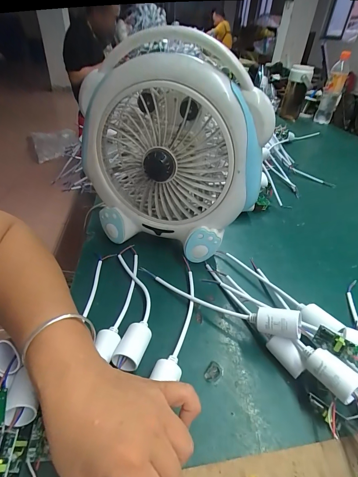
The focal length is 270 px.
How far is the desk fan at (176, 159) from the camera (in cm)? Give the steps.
Edges: (191, 28), (192, 263)
True size: about 33.1 cm
Apparent size = sqrt((192 - 191)^2 + (263 - 28)^2) = 235 px
Distance from the camera = focal length * true size / apparent size = 270 * 33.1 / 235 = 38.0 cm
